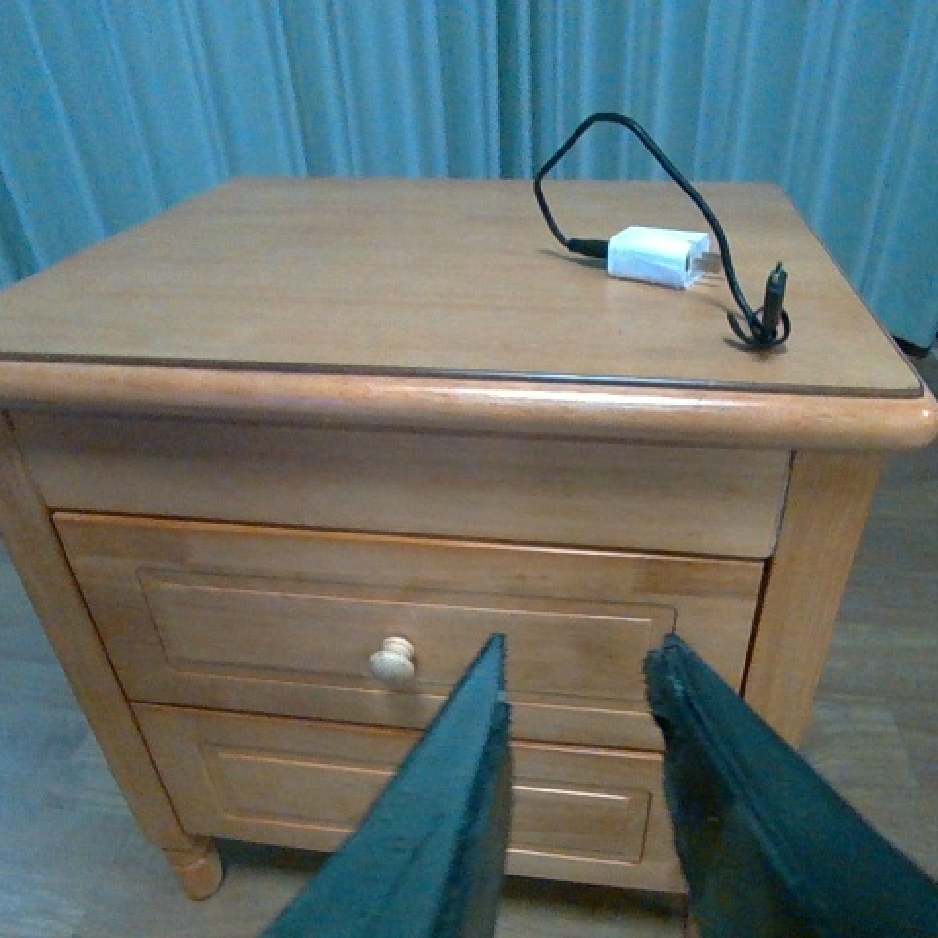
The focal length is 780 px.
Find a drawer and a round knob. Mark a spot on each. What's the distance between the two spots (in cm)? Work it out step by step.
Drawer: pixel (217, 616), depth ~ 44.1 cm
Round knob: pixel (391, 665), depth ~ 41.4 cm
Gap in the image plane ~ 10.5 cm
Depth gap = 44.1 - 41.4 = 2.7 cm
Total distance = sqrt(gap in the image plane**2 + depth gap**2) = sqrt(10.5**2 + 2.7**2) = 10.8 cm
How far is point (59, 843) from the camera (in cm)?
68.3
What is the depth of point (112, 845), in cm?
68.0
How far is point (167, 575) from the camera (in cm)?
42.9
